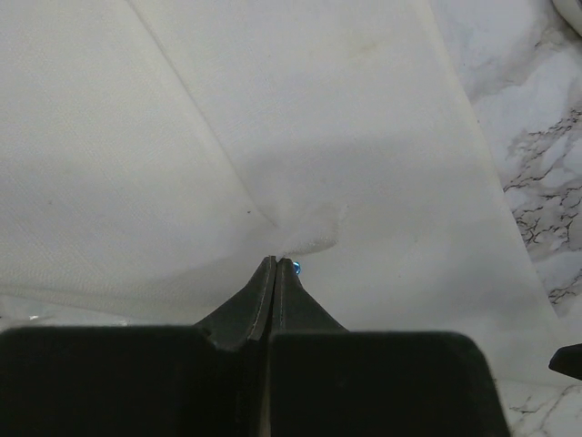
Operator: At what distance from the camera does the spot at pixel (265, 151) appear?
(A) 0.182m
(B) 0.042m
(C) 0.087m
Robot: A
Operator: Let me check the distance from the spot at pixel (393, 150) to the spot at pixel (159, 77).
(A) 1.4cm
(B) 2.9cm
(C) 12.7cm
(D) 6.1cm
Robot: C
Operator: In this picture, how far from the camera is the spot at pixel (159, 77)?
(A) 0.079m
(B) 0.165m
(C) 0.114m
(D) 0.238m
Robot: B
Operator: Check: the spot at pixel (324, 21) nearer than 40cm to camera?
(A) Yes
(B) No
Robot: A
